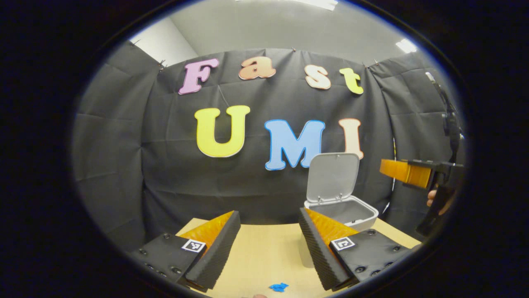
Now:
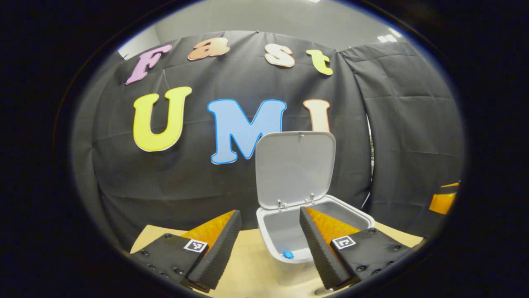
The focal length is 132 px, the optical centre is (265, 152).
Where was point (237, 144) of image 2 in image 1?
[286, 155]
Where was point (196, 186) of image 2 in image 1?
[250, 186]
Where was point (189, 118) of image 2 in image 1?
[248, 133]
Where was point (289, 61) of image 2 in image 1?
[326, 82]
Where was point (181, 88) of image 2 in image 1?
[240, 106]
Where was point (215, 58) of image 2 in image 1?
[265, 80]
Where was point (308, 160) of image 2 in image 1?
[339, 171]
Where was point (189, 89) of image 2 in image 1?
[248, 108]
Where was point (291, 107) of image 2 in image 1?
[328, 126]
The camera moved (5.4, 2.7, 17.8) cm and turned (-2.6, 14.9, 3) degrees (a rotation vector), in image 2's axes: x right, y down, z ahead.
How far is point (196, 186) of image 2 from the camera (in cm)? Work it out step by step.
Same point in image 1: (250, 186)
Lens distortion: too large to triangulate
Depth ≈ 54.2 cm
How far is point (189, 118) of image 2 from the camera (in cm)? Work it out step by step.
Same point in image 1: (248, 133)
Lens distortion: too large to triangulate
Depth ≈ 51.6 cm
